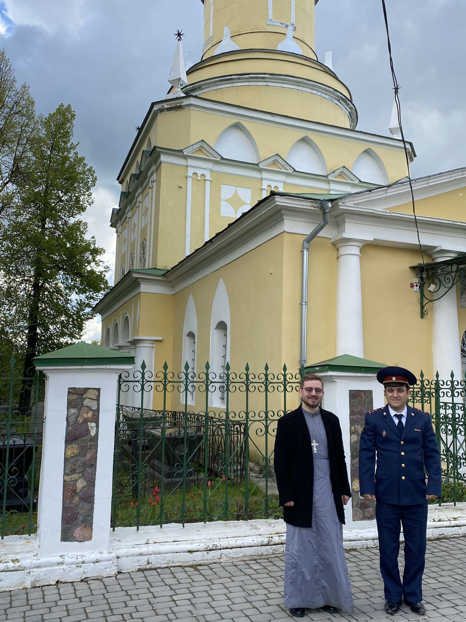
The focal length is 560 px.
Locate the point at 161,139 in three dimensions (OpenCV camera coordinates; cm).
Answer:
(-218, -524, 1721)

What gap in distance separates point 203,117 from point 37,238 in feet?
20.8

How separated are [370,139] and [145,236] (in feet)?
27.7

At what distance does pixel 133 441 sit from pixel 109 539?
5.89 feet

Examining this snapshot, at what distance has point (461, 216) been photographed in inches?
416

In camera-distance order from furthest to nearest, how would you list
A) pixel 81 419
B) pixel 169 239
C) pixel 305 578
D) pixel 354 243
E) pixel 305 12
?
1. pixel 305 12
2. pixel 169 239
3. pixel 354 243
4. pixel 81 419
5. pixel 305 578

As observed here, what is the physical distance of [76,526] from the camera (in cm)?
478

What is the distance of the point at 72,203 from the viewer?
18860 mm

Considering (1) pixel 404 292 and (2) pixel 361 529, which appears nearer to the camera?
(2) pixel 361 529

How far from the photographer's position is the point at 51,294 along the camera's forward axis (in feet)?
59.6

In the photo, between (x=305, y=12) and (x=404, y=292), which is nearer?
(x=404, y=292)

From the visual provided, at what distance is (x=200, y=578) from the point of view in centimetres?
467

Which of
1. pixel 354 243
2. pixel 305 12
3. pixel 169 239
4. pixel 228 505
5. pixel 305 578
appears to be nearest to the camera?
pixel 305 578

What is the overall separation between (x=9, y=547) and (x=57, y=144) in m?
16.7

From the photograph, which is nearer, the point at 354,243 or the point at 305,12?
the point at 354,243

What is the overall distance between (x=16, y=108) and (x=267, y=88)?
320 inches

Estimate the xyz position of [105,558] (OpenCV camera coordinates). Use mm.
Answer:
(-1061, 2056, 4718)

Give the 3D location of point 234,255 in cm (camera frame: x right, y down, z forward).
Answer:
(4, -119, 1195)

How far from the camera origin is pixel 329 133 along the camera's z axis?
18894 millimetres

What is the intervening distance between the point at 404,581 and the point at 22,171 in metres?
14.9

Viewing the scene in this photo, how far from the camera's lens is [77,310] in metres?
18.6

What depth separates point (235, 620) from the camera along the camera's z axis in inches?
151

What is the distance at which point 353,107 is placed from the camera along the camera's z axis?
21.2 meters
